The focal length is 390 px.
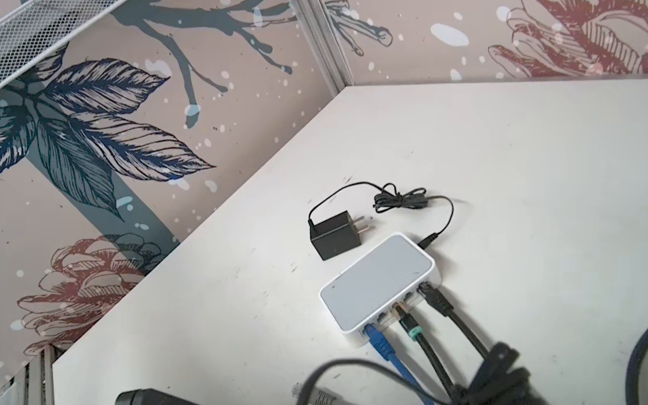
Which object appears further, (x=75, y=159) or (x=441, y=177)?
(x=75, y=159)

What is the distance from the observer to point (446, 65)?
664mm

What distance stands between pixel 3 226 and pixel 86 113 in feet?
0.678

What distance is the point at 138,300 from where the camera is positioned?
0.593 metres

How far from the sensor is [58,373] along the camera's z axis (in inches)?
21.66

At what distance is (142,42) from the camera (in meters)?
0.648

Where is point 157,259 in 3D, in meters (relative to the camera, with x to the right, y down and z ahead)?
(-0.317, 0.103, 0.717)

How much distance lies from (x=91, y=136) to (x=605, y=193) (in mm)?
683

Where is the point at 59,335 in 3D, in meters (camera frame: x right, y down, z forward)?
(-0.464, 0.219, 0.640)

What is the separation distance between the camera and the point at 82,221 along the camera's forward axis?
24.95 inches

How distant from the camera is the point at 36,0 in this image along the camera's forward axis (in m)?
0.499

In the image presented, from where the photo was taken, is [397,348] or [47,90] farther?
[47,90]

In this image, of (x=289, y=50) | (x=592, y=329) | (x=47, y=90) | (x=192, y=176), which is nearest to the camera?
(x=592, y=329)

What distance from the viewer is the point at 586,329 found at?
0.275 metres

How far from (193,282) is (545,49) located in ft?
1.835

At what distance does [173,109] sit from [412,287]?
0.539m

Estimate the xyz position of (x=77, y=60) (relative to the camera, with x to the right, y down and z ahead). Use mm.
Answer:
(-379, -201, 599)

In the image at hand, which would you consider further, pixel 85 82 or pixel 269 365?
pixel 85 82

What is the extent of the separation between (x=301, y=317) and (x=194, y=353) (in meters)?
0.145

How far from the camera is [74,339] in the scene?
2.147 feet

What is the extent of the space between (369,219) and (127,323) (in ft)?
1.285

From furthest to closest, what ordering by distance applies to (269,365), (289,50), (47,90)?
1. (289,50)
2. (47,90)
3. (269,365)

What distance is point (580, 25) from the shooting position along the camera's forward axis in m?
0.495
